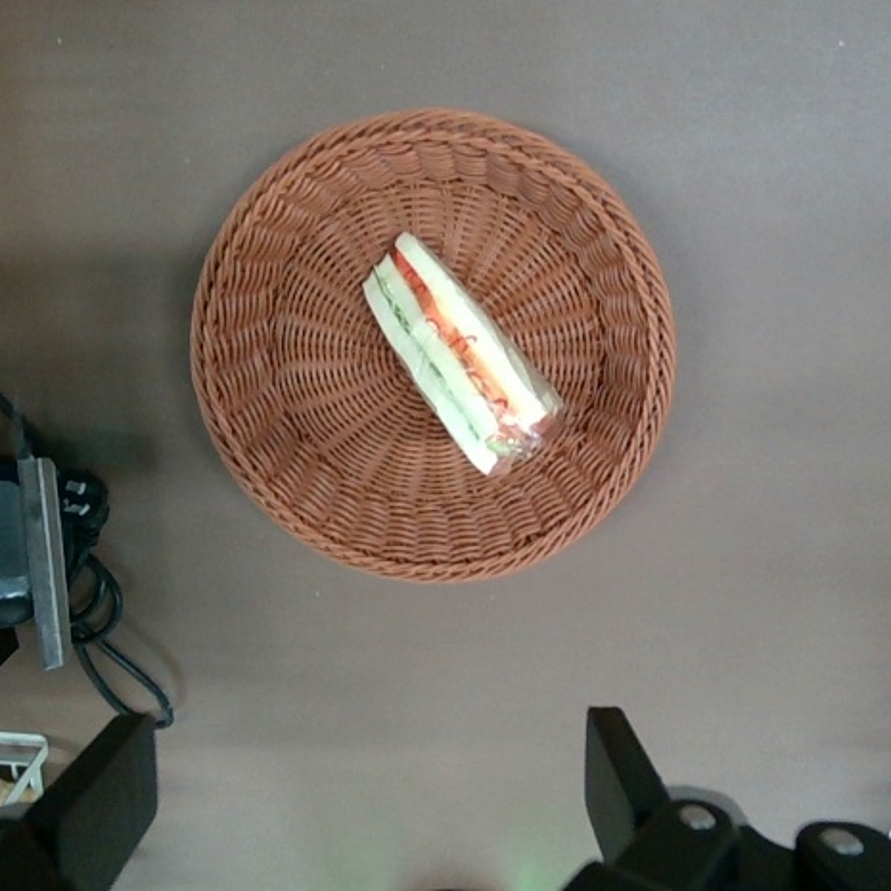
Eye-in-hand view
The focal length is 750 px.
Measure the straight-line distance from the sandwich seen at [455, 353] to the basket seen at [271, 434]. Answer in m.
about 0.159 meters
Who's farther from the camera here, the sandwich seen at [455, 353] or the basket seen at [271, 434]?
the basket
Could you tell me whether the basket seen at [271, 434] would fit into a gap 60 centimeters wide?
yes
